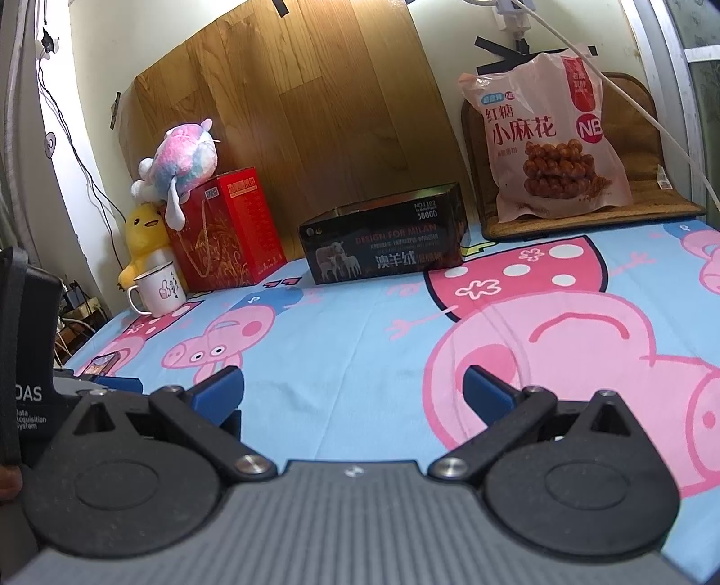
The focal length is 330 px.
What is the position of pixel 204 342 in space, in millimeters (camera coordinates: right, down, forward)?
(-185, 65, 391)

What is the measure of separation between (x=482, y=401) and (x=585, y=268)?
242mm

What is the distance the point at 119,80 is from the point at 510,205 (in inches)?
37.37

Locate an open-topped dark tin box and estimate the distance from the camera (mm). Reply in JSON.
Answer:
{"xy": [386, 245], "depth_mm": 392}

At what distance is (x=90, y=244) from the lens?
0.72 m

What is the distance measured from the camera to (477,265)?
356 millimetres

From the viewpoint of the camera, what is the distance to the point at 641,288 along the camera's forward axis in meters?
0.20

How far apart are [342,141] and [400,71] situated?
15.8cm

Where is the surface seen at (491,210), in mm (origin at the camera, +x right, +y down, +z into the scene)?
(223, -128, 499)

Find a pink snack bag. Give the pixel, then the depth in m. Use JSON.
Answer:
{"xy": [555, 140], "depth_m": 0.358}

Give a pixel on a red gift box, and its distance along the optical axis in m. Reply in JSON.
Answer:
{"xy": [227, 234], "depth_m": 0.543}

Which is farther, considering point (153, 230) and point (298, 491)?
point (153, 230)

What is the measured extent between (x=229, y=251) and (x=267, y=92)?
0.990 ft

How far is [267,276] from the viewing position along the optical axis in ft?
1.93

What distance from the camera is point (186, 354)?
0.38 m

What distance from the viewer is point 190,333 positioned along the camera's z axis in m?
0.44

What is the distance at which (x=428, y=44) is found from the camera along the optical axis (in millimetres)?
427

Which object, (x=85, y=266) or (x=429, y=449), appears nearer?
(x=429, y=449)

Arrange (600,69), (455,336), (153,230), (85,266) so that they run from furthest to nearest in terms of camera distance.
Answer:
(85,266), (153,230), (600,69), (455,336)

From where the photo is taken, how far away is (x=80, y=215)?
68.9cm
